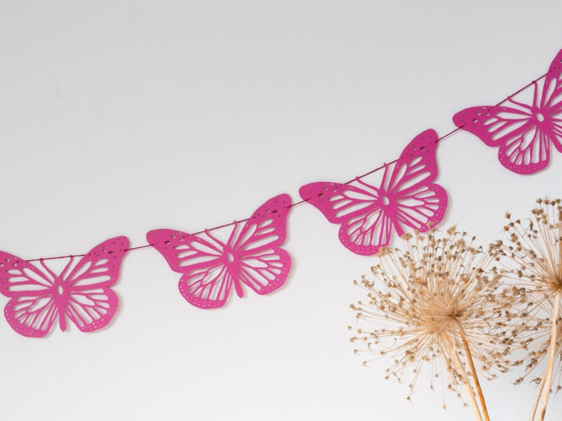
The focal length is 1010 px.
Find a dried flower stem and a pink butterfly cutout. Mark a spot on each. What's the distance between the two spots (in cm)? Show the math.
Dried flower stem: at (480, 398), depth ≈ 97.7 cm
Pink butterfly cutout: at (385, 199), depth ≈ 110.9 cm
Offset in the image plane ≈ 22.2 cm
Depth offset = 110.9 − 97.7 = 13.2 cm
Distance = √(offset in the image plane² + depth offset²) = √(22.2² + 13.2²) = 25.8 cm
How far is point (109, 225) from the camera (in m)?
1.133
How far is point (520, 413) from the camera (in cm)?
109.2
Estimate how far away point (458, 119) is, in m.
1.104
